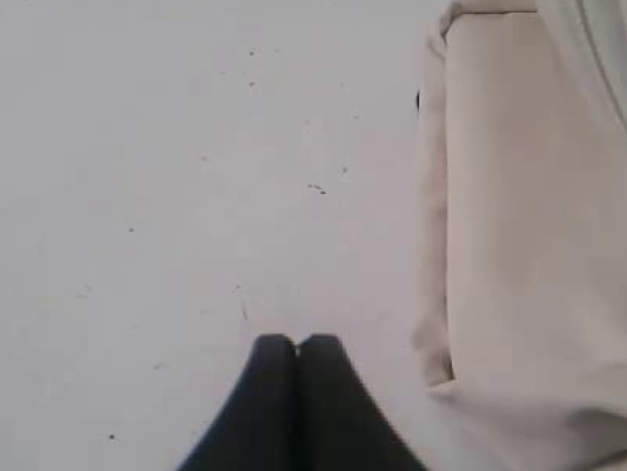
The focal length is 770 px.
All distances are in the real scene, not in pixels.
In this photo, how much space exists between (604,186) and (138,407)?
0.539 feet

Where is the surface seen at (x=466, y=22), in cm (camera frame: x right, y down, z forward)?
(6.8, -9.5, 34.2)

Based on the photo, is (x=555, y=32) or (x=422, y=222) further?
(x=422, y=222)

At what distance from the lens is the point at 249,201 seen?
1.011 feet

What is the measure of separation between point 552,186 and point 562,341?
2.44 inches

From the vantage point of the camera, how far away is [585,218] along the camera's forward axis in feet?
0.800

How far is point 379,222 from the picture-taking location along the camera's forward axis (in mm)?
297

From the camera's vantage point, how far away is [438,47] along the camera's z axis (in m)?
0.350

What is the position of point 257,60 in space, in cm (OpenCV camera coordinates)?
(-2.8, -8.7, 37.6)

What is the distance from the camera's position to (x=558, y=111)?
28.0cm

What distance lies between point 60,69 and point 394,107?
169 millimetres

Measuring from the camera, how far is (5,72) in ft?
1.244

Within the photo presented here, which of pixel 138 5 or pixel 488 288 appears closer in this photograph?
pixel 488 288

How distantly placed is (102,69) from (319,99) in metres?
0.113

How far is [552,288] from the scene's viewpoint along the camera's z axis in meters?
0.233

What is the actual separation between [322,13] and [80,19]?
13.2 cm

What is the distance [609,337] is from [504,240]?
0.054 meters

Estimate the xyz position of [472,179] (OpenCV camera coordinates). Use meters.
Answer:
(0.058, -0.021, 0.280)

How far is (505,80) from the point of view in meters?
0.303

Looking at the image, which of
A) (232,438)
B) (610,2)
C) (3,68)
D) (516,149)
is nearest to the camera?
(232,438)

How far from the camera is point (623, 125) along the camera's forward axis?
0.160 metres

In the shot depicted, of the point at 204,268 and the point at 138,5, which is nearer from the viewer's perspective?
the point at 204,268

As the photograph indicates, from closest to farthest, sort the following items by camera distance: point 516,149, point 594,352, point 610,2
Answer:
point 610,2 → point 594,352 → point 516,149
